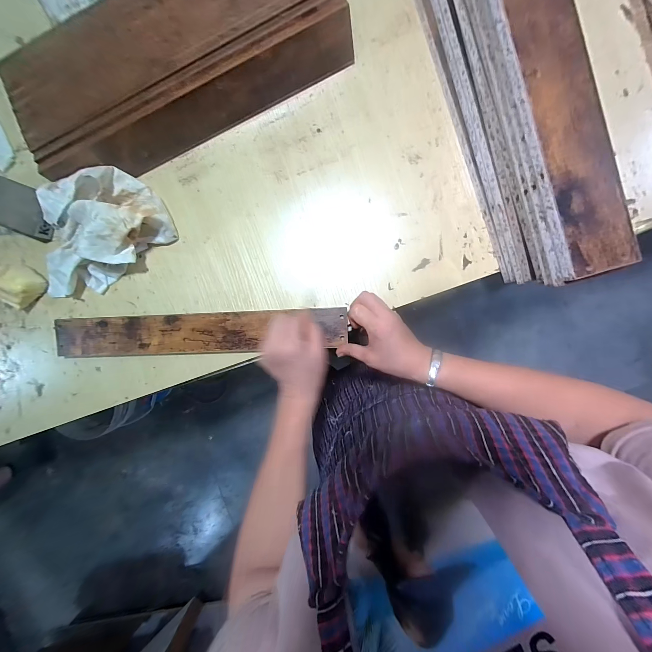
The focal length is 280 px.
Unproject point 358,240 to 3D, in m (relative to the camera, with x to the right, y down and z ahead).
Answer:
(0.050, -0.129, 0.418)

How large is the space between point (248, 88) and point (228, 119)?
0.049m

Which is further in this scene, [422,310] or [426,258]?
[422,310]

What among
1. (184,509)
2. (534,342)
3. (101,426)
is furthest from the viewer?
(184,509)

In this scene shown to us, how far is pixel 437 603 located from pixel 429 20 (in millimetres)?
630

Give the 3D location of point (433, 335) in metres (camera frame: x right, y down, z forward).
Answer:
(0.506, 0.046, 1.297)

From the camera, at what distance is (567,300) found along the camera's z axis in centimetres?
138.2

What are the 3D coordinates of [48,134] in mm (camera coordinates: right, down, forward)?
(-378, -261, 376)

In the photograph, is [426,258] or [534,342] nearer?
[426,258]

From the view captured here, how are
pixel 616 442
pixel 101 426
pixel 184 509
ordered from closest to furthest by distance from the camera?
pixel 616 442 → pixel 101 426 → pixel 184 509

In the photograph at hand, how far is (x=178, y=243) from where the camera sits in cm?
43.0

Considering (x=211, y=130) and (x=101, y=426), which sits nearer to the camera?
(x=211, y=130)

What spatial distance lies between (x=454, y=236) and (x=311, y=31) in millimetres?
324

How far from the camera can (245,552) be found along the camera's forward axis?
31.1cm

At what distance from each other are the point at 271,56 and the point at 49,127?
31.5 cm

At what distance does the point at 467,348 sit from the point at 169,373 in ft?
3.971

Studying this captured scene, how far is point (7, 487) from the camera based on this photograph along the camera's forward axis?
1347 millimetres

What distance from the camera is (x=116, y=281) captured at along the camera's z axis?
17.42 inches

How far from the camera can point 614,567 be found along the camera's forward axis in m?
0.135

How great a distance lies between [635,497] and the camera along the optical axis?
16.3 centimetres

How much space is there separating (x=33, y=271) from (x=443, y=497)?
639 mm

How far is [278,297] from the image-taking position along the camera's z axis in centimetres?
43.0

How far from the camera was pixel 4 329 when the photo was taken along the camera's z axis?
17.83 inches
